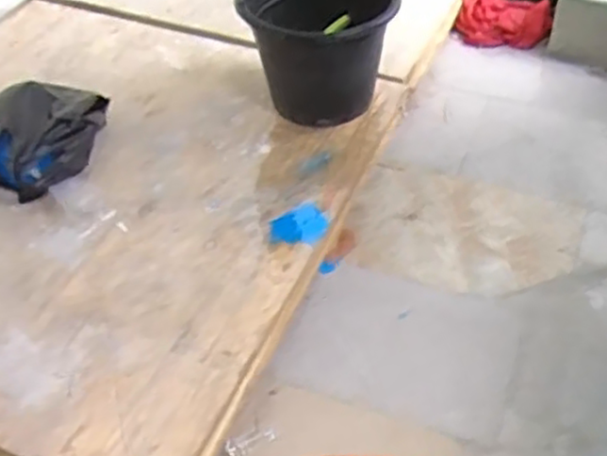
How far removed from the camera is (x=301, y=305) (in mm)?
1325

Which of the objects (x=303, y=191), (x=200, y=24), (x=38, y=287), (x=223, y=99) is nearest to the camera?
(x=38, y=287)

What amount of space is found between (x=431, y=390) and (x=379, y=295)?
0.226 meters

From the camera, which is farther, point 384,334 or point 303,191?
point 303,191

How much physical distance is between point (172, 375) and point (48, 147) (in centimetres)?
53.4

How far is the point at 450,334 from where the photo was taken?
1.250 metres

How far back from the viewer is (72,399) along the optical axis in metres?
1.133

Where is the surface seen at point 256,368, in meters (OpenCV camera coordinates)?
(-0.077, 0.239, 1.207)

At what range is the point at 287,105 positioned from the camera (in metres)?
1.492

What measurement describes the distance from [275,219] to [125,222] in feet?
0.928

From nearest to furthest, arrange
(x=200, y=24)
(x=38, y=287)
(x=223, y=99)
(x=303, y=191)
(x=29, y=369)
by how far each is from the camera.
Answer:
(x=29, y=369)
(x=38, y=287)
(x=303, y=191)
(x=223, y=99)
(x=200, y=24)

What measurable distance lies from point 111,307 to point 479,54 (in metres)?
1.187

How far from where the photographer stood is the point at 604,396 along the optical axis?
1.152 metres

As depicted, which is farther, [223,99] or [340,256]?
[223,99]

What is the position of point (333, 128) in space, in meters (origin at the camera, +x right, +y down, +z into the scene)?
(0.067, -0.217, 1.544)

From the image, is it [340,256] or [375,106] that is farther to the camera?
[375,106]

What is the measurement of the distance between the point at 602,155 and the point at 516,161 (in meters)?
0.202

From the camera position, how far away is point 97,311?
48.55 inches

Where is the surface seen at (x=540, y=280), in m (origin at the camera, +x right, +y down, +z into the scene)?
(0.463, 0.102, 1.343)

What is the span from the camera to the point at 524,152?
164.6cm

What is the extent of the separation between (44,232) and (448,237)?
0.787 metres

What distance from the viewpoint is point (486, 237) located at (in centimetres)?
142.5

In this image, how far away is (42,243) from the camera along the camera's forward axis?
4.507 feet
